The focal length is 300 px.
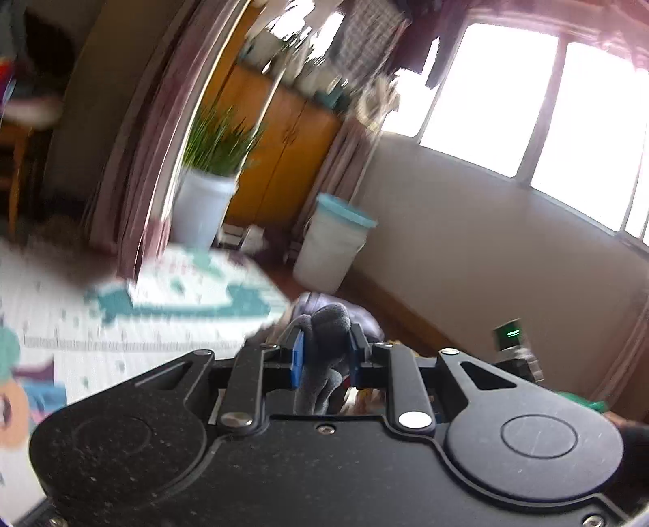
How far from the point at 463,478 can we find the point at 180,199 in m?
1.417

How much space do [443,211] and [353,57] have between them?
0.923 m

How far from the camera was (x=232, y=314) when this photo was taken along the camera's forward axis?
40.30 inches

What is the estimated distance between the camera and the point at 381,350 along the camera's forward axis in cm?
10.0

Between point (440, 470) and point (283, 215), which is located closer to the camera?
point (440, 470)

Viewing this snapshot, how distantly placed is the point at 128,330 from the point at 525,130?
1938 mm

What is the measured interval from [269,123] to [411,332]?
1415 mm

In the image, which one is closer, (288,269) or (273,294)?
(273,294)

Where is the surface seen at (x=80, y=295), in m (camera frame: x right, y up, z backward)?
(-0.743, -0.098, -0.679)

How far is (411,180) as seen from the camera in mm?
1694

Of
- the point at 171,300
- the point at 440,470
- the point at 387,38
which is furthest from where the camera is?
the point at 387,38

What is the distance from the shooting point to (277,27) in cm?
136.4

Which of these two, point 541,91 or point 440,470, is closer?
point 440,470

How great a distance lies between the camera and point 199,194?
1243mm

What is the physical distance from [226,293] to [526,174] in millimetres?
1527

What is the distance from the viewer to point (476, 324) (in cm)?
133.1

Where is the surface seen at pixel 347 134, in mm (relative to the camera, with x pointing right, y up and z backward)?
(138, 853, -1885)

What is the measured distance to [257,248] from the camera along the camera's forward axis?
5.268 ft

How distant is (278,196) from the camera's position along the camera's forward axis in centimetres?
187.8

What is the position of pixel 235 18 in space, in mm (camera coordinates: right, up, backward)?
(-288, 770, -683)

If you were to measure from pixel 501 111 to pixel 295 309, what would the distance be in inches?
62.65

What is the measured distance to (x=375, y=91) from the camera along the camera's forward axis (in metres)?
1.636

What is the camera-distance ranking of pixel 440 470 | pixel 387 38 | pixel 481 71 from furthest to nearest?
pixel 481 71
pixel 387 38
pixel 440 470
